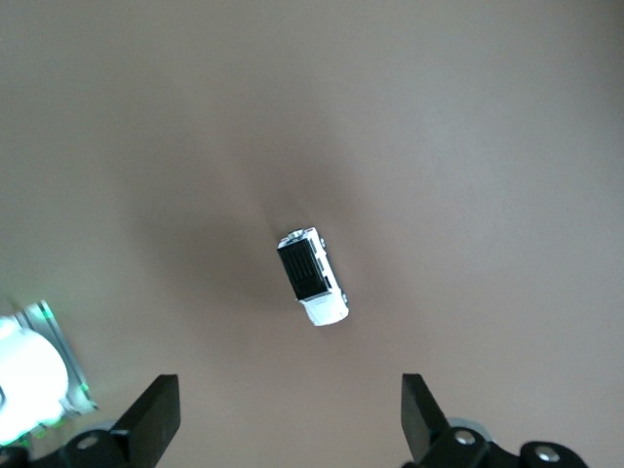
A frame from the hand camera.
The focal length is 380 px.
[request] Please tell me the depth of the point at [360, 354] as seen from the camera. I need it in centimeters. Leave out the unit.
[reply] 51.9
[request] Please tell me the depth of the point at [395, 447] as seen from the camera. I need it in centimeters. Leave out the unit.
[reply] 53.7
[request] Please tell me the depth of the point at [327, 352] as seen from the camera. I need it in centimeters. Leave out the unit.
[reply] 52.7
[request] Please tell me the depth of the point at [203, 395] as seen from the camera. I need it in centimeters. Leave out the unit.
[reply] 58.1
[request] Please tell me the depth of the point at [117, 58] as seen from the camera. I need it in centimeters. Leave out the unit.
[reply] 49.8
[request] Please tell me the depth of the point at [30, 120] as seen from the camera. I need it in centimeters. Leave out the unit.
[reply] 54.0
